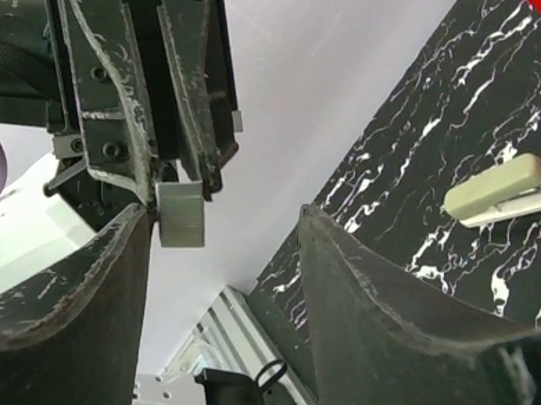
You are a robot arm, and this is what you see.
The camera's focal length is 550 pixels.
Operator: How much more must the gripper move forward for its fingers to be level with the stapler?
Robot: about 19.9 cm
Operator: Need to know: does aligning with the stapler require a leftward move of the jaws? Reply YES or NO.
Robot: NO
